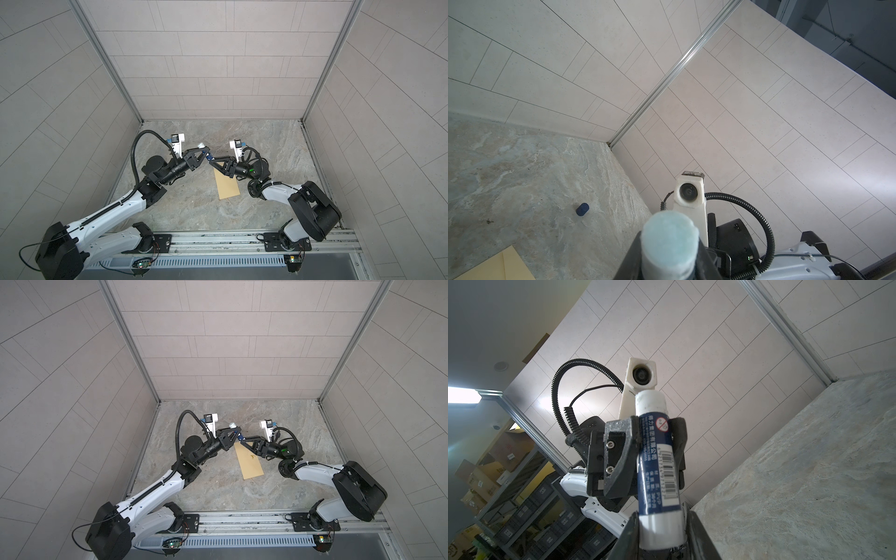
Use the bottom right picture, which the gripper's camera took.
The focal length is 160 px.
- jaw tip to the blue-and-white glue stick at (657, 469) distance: 3.0 cm
